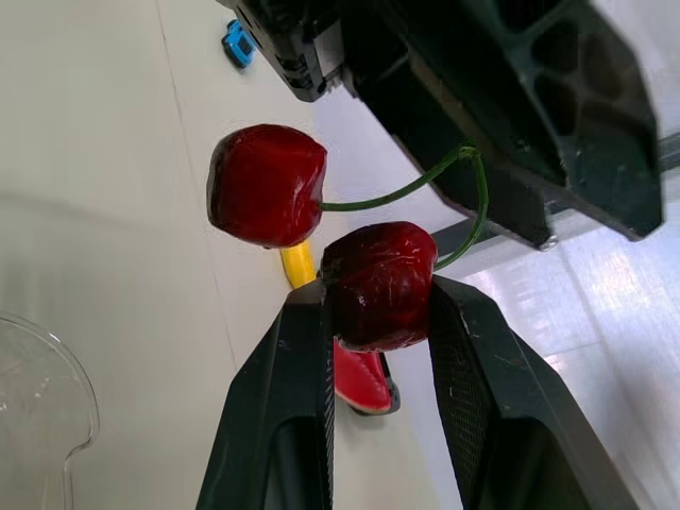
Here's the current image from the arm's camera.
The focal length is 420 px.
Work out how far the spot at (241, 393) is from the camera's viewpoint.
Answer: 6.4 centimeters.
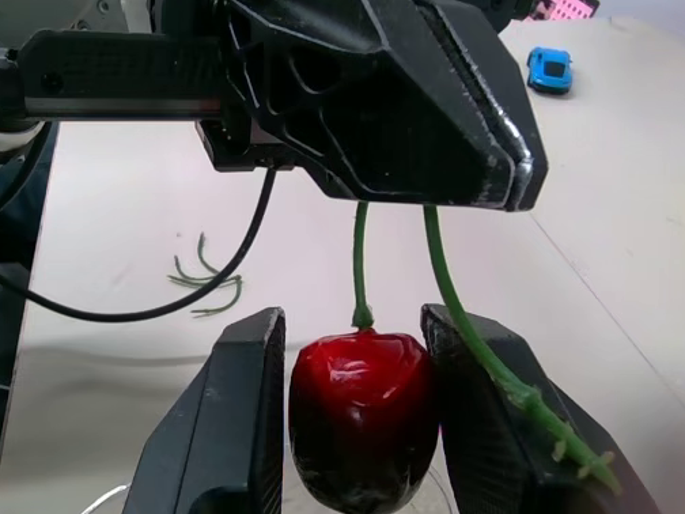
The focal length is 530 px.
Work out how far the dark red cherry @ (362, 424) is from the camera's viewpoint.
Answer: 7.5 centimeters.
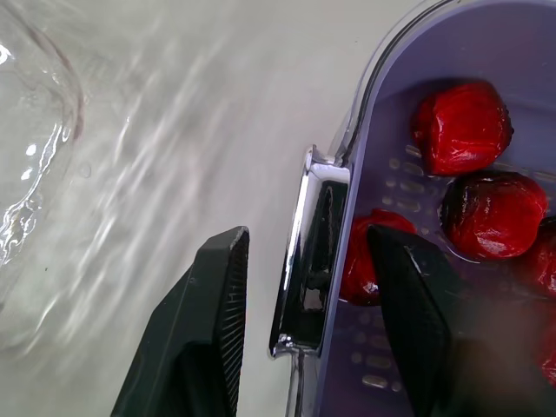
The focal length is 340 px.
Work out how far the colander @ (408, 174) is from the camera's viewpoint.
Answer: 12.2 centimeters.
